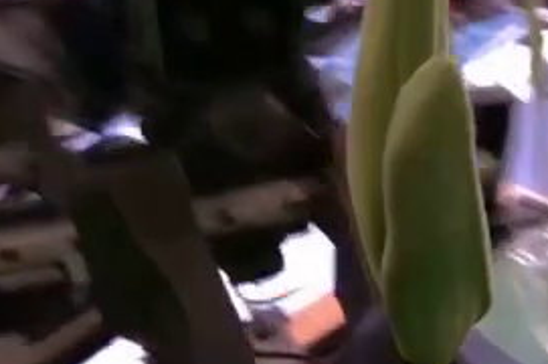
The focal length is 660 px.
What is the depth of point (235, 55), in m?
0.199
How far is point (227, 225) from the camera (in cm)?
20.4
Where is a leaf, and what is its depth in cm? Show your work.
Position in the image: (439, 245)
Edge pixels: (385, 219), (484, 219)
Span in pixels = 484 - 385 = 99 px
Physical span ~ 1.3 cm
Depth = focal length * physical span / span in pixels = 660 * 1.3 / 99 = 8.7 cm
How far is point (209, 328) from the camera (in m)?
0.151
